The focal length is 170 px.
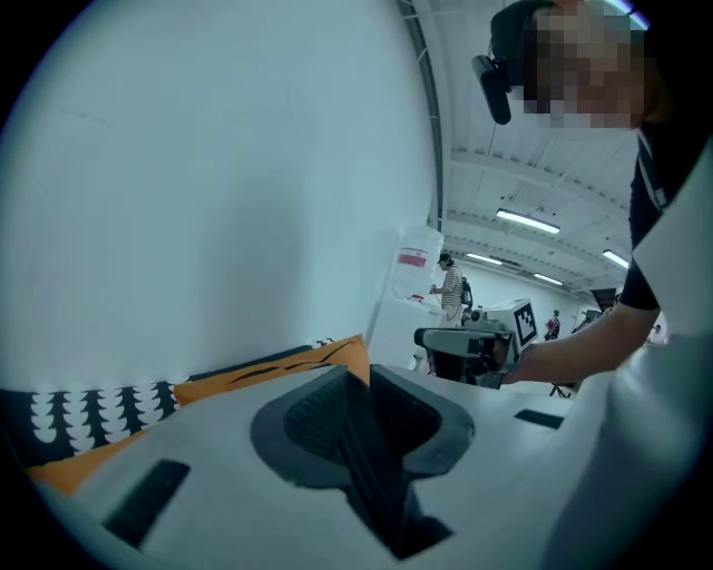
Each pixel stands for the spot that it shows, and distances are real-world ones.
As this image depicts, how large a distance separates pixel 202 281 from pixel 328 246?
0.345m

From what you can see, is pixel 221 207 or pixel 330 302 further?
pixel 330 302

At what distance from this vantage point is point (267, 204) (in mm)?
298

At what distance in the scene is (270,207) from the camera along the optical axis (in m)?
0.304

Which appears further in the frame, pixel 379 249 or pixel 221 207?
pixel 379 249

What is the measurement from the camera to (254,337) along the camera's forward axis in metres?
0.348

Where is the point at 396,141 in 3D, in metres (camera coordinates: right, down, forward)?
(0.205, -0.744, 0.704)

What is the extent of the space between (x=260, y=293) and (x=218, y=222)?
6.65 inches

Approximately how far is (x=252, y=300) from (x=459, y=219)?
155.15 inches

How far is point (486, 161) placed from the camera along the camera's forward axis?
1.441 meters

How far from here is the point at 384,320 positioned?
36.90 inches

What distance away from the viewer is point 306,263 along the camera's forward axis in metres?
0.445

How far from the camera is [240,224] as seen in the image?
26.1 cm

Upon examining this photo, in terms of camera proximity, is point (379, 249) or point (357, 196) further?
point (379, 249)

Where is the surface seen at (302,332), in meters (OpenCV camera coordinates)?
(-0.165, 0.143, 0.495)

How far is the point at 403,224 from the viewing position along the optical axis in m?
1.136

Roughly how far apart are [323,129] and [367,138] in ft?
0.795

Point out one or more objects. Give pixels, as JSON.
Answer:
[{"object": "black strap", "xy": [379, 491]}]
